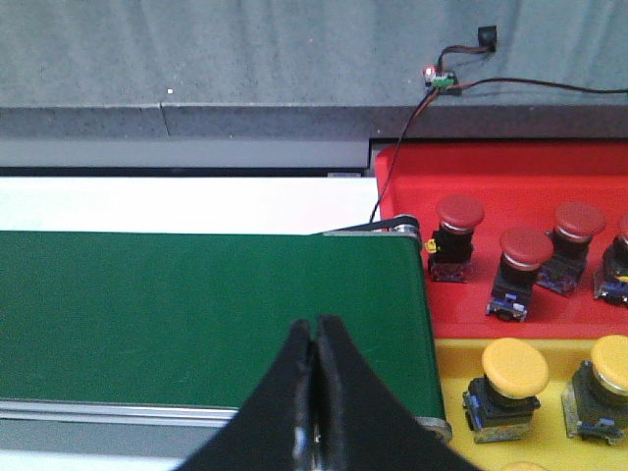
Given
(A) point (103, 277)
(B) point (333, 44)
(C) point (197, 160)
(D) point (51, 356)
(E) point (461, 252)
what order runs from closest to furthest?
(D) point (51, 356), (A) point (103, 277), (E) point (461, 252), (C) point (197, 160), (B) point (333, 44)

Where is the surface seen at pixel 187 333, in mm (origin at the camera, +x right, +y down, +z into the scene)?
(-82, 73, 325)

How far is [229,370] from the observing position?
30.3cm

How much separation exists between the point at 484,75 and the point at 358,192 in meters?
0.19

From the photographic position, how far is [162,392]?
0.967ft

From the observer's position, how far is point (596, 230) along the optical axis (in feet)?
1.23

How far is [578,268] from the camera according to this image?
40.0cm

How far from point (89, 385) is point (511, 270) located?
0.999 ft

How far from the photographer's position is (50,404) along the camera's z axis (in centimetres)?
29.4

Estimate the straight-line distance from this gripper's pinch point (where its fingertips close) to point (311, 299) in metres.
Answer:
0.23

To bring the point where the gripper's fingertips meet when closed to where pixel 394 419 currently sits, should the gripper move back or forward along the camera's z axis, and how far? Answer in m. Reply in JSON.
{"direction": "back", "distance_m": 0.045}

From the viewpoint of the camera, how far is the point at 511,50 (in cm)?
57.6

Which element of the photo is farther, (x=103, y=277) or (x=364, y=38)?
(x=364, y=38)

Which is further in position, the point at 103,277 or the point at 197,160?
the point at 197,160

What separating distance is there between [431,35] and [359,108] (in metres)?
0.20

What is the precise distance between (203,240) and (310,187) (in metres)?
0.19

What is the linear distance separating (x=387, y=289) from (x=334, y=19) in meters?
0.46

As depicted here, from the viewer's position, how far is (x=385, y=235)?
1.265 feet

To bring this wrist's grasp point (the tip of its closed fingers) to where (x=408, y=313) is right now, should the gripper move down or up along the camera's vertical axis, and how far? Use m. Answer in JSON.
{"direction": "down", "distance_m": 0.029}

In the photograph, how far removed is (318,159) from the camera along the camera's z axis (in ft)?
1.83

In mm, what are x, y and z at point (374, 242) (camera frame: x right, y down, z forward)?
(50, 15, 380)

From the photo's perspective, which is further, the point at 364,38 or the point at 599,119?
the point at 364,38

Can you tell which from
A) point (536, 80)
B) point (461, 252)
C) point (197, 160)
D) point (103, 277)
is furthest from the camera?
point (197, 160)

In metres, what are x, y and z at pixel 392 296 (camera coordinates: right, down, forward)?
(0.058, 0.051, 0.341)

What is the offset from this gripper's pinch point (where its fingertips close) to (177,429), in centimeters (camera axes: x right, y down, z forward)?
(-8.5, 9.4, 18.3)

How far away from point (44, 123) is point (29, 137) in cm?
3.5

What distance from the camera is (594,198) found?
0.52 meters
